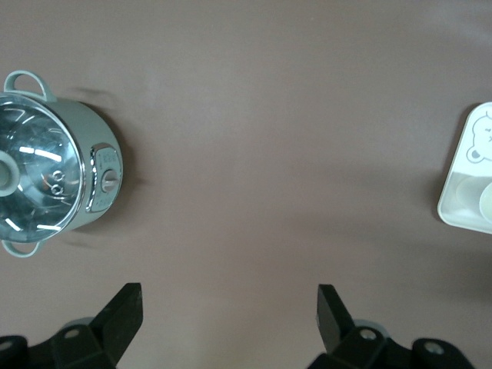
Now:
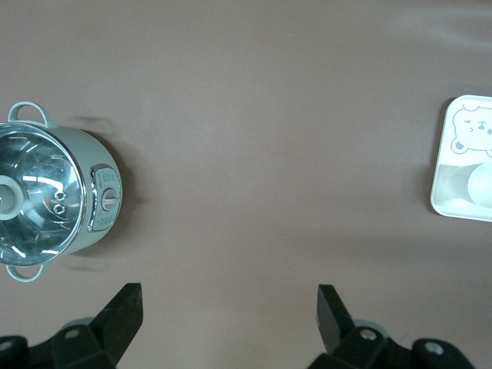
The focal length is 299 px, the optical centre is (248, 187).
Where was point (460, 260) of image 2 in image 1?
[458, 269]
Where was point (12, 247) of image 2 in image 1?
[6, 220]
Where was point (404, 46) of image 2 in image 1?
[434, 42]
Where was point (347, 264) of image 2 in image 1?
[346, 263]
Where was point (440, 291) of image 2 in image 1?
[434, 296]
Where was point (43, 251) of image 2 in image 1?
[39, 226]
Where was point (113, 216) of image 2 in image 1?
[112, 197]
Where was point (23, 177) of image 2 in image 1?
[20, 149]
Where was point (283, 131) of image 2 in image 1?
[294, 122]
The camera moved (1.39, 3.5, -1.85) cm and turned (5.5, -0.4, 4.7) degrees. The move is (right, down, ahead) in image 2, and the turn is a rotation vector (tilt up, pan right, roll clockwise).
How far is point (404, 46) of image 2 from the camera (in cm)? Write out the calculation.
In image 1: (434, 42)
Lens distortion: small
Corrected for the turn = (434, 42) rotated by (-5.5, 0.4, -4.7) degrees = (418, 61)
Parallax in y = 61 − 46 = 15 px
Pixels from centre = 61 − 187 = -126 px
Depth = (focal length × move down − pixels from centre × move ahead) ÷ parallax = (299 × 3.5 − (-126) × (-1.85)) ÷ 15 = (1046.5 − 233.1) ÷ 15 = 813.4 ÷ 15 = 54.2 cm
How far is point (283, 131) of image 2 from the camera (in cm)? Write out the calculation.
In image 1: (294, 122)
Lens distortion: small
Corrected for the turn = (294, 122) rotated by (-5.5, 0.4, -4.7) degrees = (291, 148)
Parallax in y = 148 − 131 = 17 px
Pixels from centre = 148 − 187 = -39 px
Depth = (focal length × move down − pixels from centre × move ahead) ÷ parallax = (299 × 3.5 − (-39) × (-1.85)) ÷ 17 = (1046.5 − 72.15) ÷ 17 = 974.35 ÷ 17 = 57.3 cm
